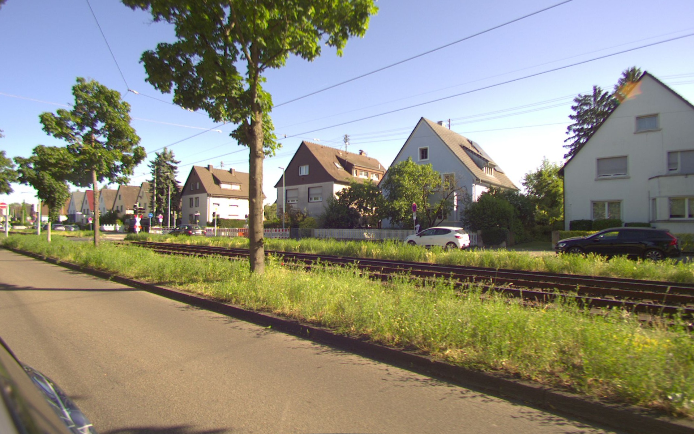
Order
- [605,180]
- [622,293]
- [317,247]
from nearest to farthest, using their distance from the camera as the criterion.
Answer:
[622,293] < [317,247] < [605,180]

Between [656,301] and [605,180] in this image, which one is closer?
[656,301]

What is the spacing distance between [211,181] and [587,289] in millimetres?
61041

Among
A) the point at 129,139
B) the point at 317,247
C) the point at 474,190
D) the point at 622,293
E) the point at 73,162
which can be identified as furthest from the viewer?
the point at 474,190

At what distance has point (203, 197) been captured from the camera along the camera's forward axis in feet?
195

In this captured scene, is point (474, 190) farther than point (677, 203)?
Yes

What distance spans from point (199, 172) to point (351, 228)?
36.1 metres

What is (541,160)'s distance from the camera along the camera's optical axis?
43.1 metres

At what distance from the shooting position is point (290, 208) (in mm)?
41422

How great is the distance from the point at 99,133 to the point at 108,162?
245 centimetres

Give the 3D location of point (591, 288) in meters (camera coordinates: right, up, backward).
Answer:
(5.73, -1.62, -8.28)

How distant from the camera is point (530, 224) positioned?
28956 mm

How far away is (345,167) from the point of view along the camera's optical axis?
44.5 meters

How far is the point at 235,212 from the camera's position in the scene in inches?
2470

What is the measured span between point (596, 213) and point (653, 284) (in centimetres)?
1843

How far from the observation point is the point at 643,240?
49.6 feet

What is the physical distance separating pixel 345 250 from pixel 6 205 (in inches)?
1493

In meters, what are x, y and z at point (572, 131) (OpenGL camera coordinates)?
(35.94, 12.81, -56.06)

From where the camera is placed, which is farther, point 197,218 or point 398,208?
point 197,218

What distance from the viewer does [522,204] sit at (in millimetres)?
26517

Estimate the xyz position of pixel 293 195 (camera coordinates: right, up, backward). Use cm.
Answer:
(-603, 246, -4508)

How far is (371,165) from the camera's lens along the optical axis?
52.5 meters

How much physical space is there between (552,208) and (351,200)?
21.9m
